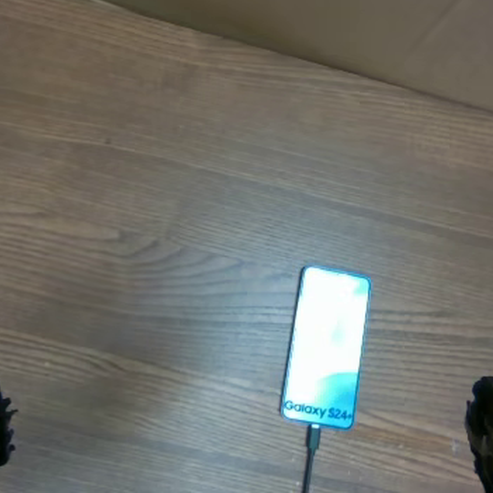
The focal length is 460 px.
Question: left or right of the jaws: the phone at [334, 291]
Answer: right

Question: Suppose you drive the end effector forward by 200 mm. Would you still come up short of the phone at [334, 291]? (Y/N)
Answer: Y

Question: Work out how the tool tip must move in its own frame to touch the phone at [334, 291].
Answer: right 116 mm / down 190 mm / forward 343 mm

